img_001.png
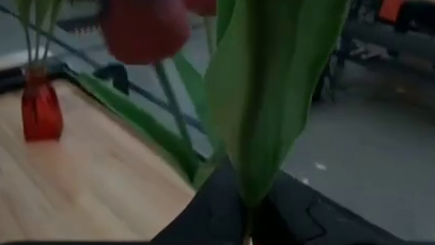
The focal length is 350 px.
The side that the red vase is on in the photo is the left.
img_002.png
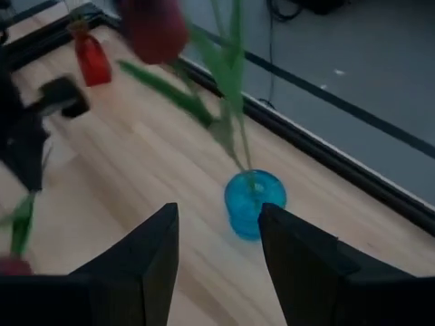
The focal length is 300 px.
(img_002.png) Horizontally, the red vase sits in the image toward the left.
